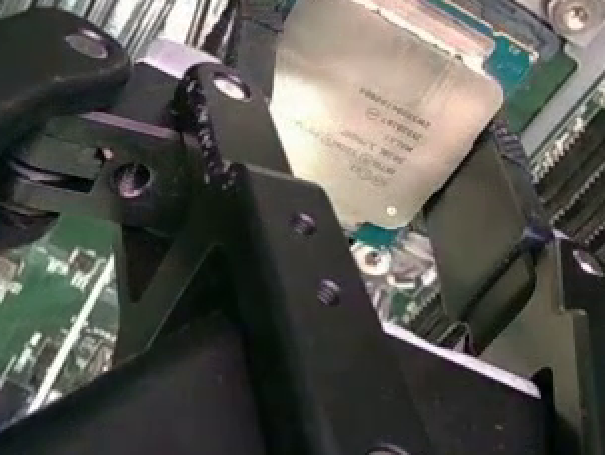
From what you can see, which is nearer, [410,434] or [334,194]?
[410,434]

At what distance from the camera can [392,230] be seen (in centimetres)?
16.6

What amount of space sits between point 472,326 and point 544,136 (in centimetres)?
5.6

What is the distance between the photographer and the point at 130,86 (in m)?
0.112

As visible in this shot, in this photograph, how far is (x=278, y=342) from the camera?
0.074m

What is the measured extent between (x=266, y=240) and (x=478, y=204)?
0.071 metres

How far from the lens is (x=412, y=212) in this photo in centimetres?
16.1

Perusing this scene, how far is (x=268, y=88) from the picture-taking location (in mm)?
127

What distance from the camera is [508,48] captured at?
0.481 ft

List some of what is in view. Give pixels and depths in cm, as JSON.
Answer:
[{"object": "cpu", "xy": [386, 108], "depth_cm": 14.6}]

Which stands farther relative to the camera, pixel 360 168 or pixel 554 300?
pixel 360 168

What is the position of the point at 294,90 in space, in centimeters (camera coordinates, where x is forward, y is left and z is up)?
(14.5, 0.1, 2.5)

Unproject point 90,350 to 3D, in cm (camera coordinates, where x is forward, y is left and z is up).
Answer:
(21.5, 5.6, -3.2)

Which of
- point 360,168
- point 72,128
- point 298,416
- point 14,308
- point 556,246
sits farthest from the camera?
point 14,308

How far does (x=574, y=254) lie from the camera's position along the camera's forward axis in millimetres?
126

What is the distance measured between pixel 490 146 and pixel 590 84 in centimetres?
3.2

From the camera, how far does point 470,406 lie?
0.090 meters
